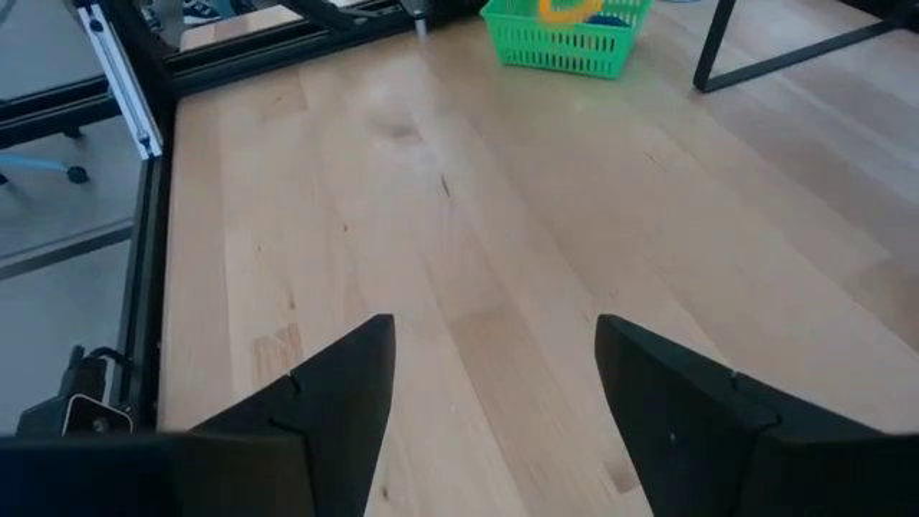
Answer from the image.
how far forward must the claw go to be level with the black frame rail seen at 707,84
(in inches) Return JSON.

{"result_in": 14.2}

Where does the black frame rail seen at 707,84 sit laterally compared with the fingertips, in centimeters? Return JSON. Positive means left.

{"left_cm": -21.9}

